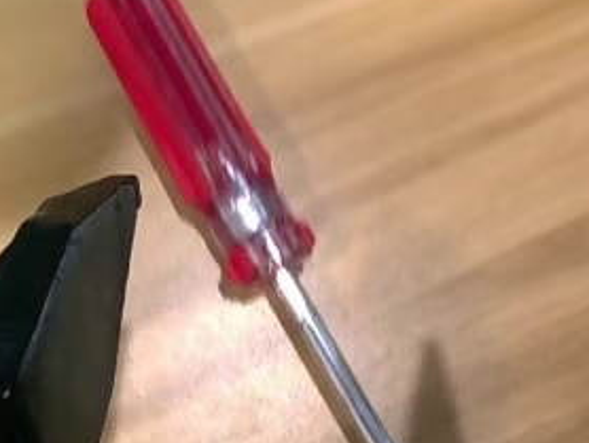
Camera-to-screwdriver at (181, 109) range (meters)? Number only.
0.197
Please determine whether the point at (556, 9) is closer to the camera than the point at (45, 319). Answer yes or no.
no
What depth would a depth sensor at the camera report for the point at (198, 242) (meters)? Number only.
0.206
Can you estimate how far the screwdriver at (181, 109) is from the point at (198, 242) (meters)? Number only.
0.033
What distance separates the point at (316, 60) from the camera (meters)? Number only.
0.223
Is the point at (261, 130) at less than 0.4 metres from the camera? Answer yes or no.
yes
